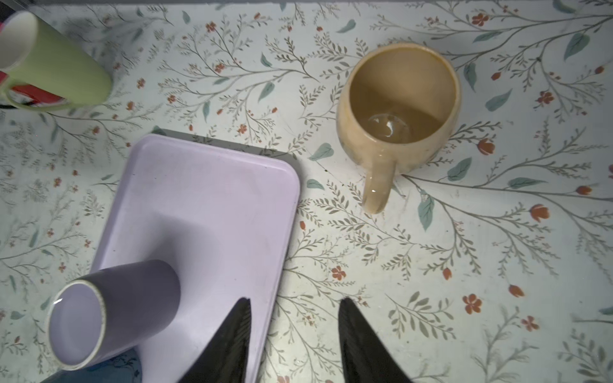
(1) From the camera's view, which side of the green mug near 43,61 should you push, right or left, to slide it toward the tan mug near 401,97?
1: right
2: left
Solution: 2: left
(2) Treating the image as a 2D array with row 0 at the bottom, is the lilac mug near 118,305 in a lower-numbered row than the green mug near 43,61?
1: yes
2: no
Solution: 1: yes
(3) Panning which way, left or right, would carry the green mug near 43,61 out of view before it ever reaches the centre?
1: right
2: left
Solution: 1: right
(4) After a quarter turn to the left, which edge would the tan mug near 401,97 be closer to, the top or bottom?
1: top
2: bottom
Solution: 1: top
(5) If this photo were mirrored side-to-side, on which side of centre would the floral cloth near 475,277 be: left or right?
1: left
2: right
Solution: 1: left
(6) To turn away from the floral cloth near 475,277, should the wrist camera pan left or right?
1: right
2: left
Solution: 2: left
